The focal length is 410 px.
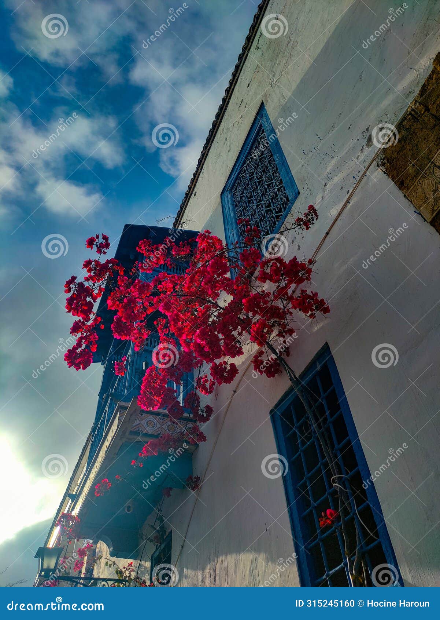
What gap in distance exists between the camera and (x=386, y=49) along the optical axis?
155 inches

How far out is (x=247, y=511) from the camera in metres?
4.28

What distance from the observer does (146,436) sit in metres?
5.83

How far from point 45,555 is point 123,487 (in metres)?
1.89

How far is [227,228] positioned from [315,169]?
2678mm

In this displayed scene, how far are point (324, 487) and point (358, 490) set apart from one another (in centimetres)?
43

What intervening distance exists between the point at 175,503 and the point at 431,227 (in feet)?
17.7

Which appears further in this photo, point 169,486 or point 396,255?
point 169,486

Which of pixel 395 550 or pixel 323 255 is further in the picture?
pixel 323 255

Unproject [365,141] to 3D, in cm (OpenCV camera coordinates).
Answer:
(139, -161, 396)

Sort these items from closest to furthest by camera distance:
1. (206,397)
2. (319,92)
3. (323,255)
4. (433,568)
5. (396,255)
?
(433,568) < (396,255) < (323,255) < (319,92) < (206,397)

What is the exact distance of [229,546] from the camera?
14.4ft

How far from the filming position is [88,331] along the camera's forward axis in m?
5.91

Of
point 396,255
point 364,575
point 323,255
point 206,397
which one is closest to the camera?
point 364,575

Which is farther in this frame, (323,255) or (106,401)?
(106,401)

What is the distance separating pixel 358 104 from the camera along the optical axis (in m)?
4.23

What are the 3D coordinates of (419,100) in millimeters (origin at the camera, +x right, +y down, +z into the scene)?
(1485, -1560, 3076)

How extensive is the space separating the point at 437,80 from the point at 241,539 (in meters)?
4.37

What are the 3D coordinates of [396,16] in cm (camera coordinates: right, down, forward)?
(166, -276, 388)

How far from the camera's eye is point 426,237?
9.42 feet

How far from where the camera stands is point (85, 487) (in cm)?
698

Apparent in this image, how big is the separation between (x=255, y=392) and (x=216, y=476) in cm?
126

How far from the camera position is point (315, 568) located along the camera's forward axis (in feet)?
10.8
